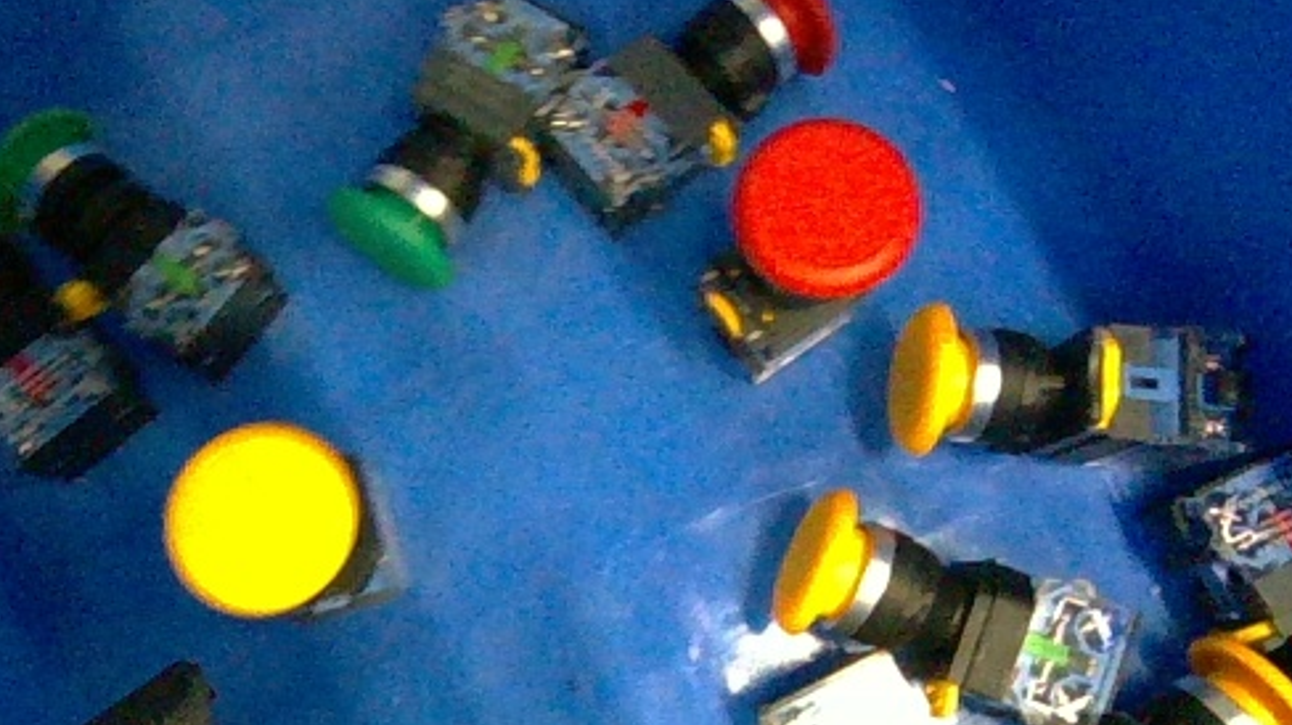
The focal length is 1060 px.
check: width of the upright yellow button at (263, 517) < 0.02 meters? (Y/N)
N

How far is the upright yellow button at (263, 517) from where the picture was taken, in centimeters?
That's 20.4 centimeters.

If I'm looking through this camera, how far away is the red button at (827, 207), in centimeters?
The red button at (827, 207) sits about 22.2 centimeters away.

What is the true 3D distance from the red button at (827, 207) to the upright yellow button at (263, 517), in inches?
roughly 5.2 inches

